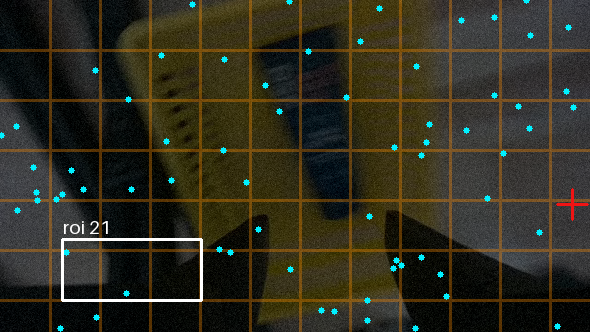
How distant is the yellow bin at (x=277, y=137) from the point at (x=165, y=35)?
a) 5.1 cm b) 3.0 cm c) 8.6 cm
c)
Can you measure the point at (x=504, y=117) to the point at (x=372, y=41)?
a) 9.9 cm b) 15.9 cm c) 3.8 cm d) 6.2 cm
a)
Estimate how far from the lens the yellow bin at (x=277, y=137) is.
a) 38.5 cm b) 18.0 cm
b)
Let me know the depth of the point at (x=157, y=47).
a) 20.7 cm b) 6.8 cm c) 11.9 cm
c)
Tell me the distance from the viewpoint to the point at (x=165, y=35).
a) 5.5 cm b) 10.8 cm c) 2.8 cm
b)
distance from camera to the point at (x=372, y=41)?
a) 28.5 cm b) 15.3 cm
b)
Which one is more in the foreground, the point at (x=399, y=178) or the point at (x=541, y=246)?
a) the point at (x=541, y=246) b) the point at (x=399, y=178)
b)
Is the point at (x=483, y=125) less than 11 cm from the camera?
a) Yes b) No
b)
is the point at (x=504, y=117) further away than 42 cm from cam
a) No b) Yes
a)
